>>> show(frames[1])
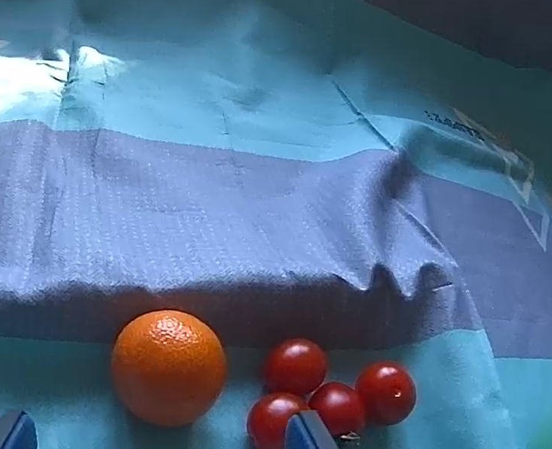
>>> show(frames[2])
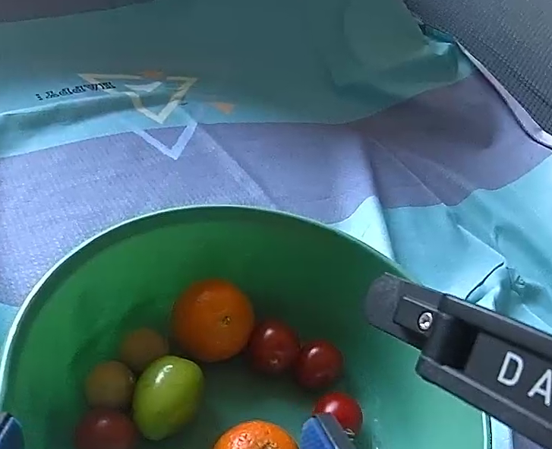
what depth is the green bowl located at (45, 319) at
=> Estimated at 17.3 centimeters.
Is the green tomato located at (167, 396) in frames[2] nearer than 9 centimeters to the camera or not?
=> nope
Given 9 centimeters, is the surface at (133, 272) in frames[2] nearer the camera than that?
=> nope
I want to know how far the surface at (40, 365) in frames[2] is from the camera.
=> The depth is 16.8 centimeters.
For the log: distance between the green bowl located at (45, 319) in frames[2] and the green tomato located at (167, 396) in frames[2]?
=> I'd say 6.7 centimeters.
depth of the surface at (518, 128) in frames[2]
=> About 56.3 centimeters.
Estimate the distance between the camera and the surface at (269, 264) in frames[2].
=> 25.5 centimeters, roughly.
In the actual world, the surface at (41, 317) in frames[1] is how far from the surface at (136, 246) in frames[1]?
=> Roughly 5.7 centimeters in a straight line.
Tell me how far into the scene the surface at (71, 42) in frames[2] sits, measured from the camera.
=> Estimated at 49.2 centimeters.
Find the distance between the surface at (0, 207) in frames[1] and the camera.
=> Its depth is about 20.3 centimeters.
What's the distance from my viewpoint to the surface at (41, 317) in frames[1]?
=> Somewhere near 16.2 centimeters.
